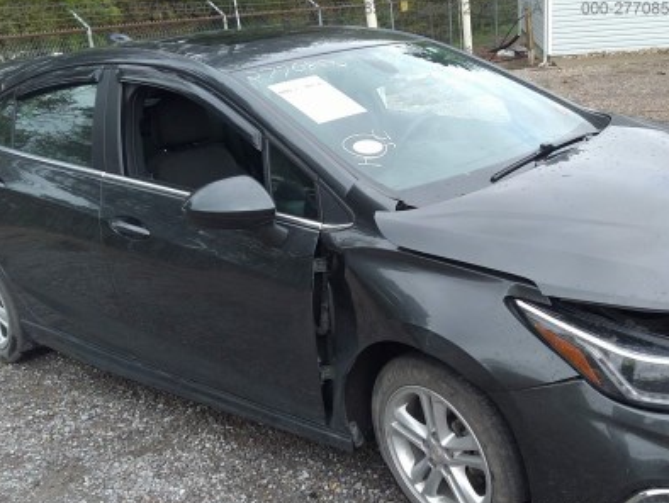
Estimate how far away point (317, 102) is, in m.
2.81
